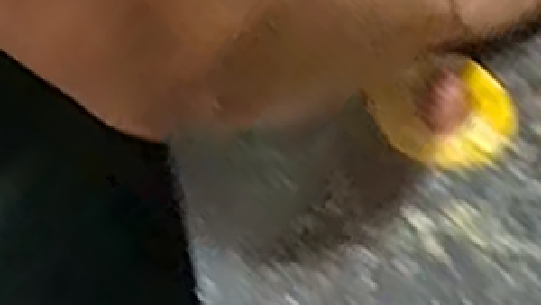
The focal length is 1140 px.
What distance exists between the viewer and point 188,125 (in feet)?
1.67

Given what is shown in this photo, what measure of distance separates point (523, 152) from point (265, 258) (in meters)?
0.17

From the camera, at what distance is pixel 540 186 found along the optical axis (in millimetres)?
657

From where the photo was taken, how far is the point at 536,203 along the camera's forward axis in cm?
65.0

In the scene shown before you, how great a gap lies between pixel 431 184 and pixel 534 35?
13.9cm

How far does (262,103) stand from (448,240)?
15.9 centimetres

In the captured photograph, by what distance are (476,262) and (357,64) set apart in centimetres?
13.9

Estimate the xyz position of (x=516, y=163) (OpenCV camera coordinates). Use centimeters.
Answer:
(14.2, 0.6, 66.8)

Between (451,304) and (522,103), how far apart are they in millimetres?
151

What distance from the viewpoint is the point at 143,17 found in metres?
0.45

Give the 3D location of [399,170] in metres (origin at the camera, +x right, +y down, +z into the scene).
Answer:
(0.074, 0.010, 0.659)

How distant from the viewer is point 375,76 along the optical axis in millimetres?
584

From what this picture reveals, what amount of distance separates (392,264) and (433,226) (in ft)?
0.12

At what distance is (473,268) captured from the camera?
0.62m

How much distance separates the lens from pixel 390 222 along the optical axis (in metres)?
0.64

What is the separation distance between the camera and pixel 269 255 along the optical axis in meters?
0.62

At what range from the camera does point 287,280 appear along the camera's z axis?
0.62m

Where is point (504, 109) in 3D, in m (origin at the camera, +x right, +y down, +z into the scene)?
(0.140, -0.026, 0.694)
